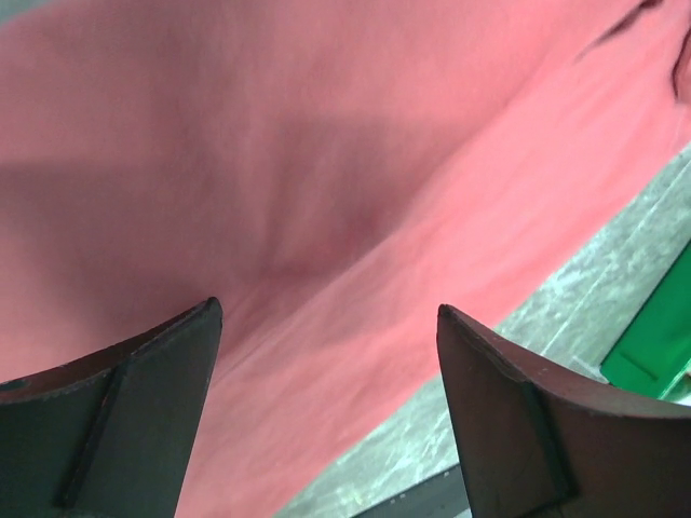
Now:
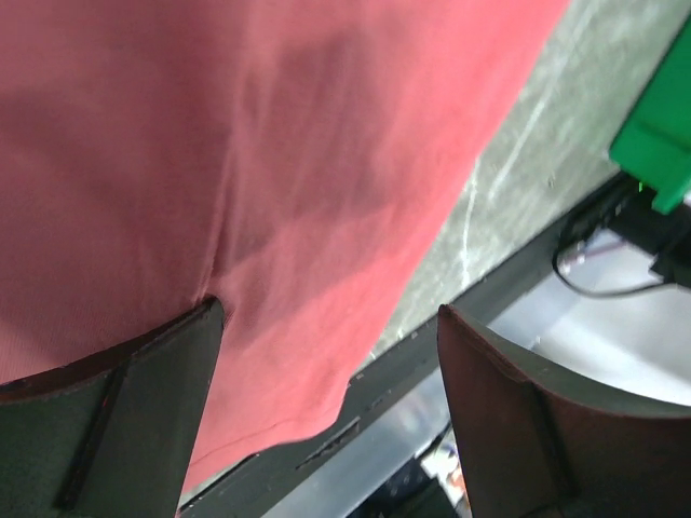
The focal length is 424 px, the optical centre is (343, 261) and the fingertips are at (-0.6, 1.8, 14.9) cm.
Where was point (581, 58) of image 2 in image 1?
[590, 303]
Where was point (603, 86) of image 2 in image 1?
[600, 322]
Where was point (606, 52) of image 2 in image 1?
[604, 303]
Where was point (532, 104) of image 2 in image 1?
[560, 322]
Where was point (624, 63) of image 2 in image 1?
[613, 312]
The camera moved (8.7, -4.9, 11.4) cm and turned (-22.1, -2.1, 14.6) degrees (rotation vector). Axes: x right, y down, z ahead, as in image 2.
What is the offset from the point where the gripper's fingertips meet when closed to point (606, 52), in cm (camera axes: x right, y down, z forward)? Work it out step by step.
Match in image 1: (604, 303)
Lens distortion: small, but the shift is too small to rely on once the turn is undone
Depth by eye ≈ 22.3 cm
Right of the camera ≈ 14.0 cm
Down from the camera ≈ -11.2 cm
From the fingertips = (right, down, depth) - fingertips = (14.0, -11.2, 22.3) - (-0.6, 1.8, 14.9) = (14.6, -13.0, 7.4) cm
Would the fingertips close on that exact spot? no
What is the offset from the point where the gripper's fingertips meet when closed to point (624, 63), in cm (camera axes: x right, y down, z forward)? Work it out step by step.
Match in image 1: (613, 312)
Lens distortion: small, but the shift is too small to rely on once the turn is undone
Depth by eye ≈ 24.8 cm
Right of the camera ≈ 16.7 cm
Down from the camera ≈ -11.8 cm
From the fingertips = (right, down, depth) - fingertips = (16.7, -11.8, 24.8) - (-0.6, 1.8, 14.9) = (17.3, -13.6, 9.9) cm
Would the fingertips close on that exact spot? no
